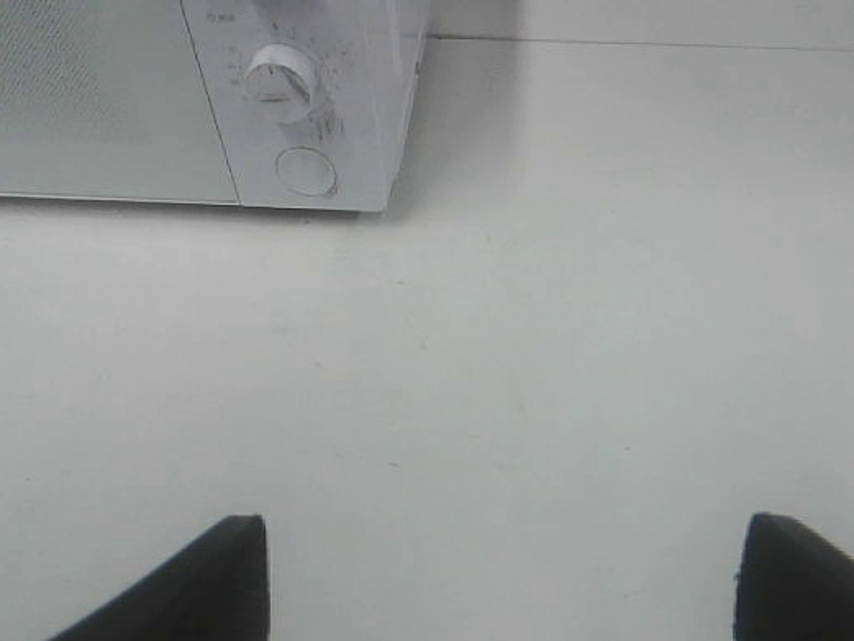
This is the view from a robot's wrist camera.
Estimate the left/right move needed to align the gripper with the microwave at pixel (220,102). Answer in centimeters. Left: 15.2 cm.
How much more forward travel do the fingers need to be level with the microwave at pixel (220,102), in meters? 0.387 m.
